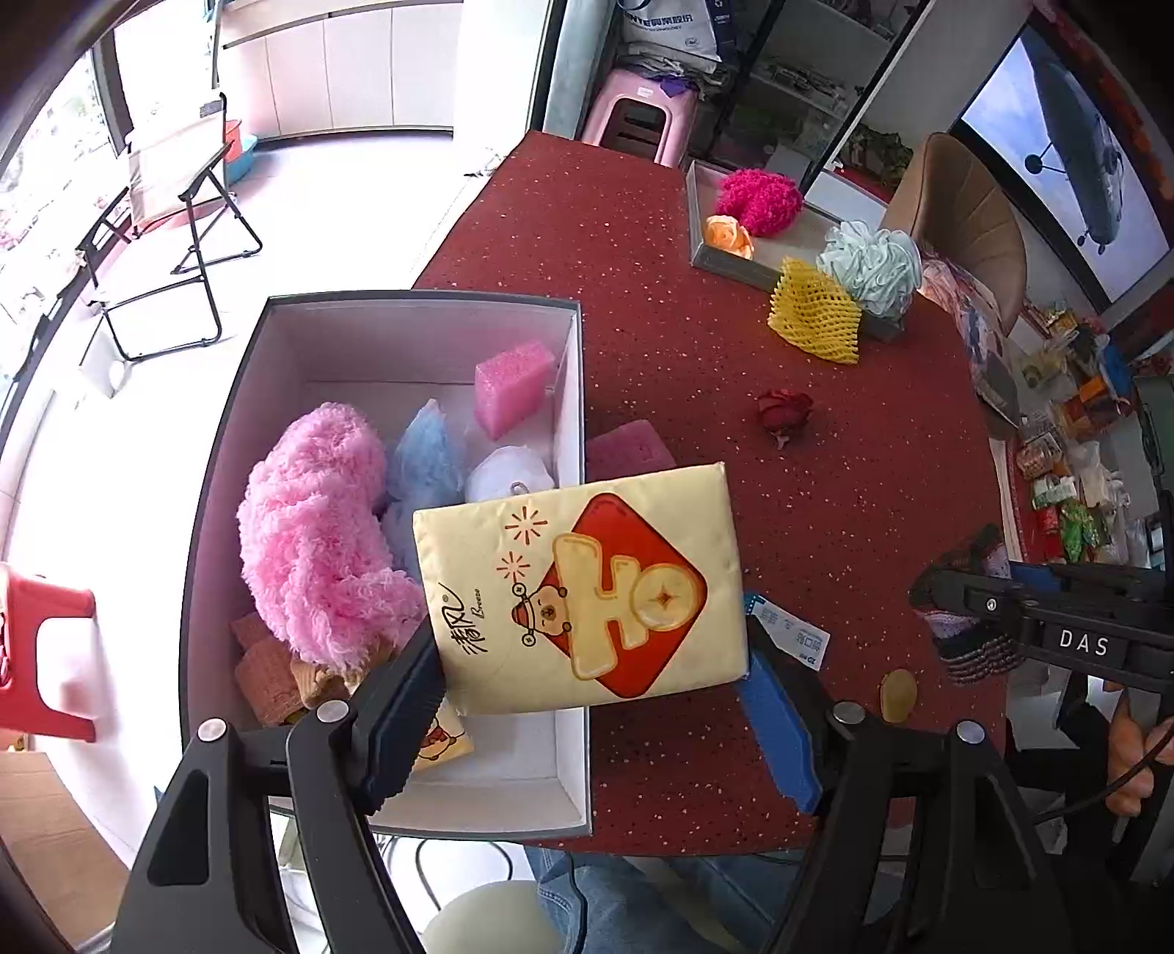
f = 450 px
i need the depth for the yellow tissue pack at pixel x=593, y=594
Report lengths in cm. 9.2 centimetres
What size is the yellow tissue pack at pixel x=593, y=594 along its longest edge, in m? 0.068 metres
